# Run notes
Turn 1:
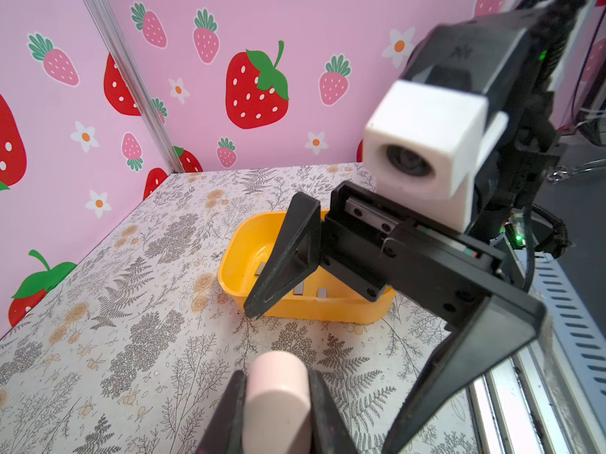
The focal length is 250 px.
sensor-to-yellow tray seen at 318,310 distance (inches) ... 13
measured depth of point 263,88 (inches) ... 25
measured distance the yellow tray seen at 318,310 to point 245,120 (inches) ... 22
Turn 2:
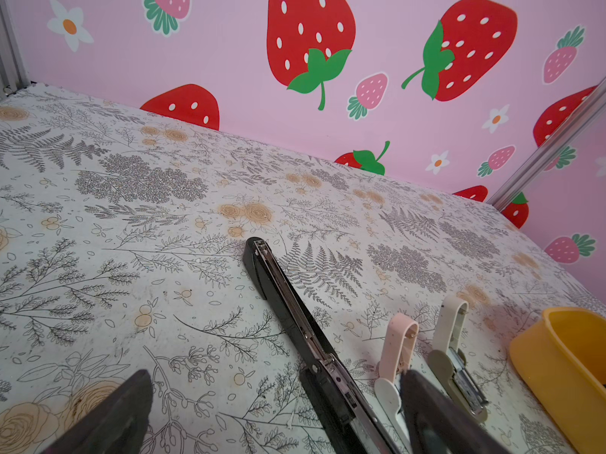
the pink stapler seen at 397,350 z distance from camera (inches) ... 9
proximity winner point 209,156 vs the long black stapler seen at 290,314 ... long black stapler seen at 290,314
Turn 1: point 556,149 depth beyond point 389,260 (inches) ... 3
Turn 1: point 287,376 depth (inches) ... 3
